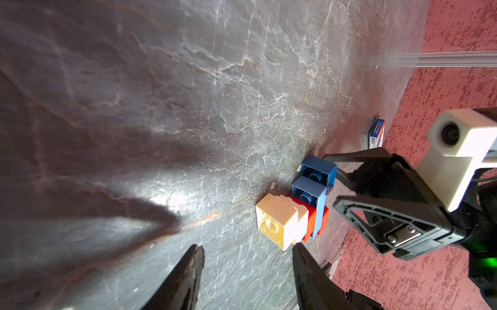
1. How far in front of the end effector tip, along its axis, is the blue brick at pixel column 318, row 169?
That'd be 97 mm.
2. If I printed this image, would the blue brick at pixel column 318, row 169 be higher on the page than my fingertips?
Yes.
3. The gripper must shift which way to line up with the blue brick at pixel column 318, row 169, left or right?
For the blue brick at pixel column 318, row 169, it's right.
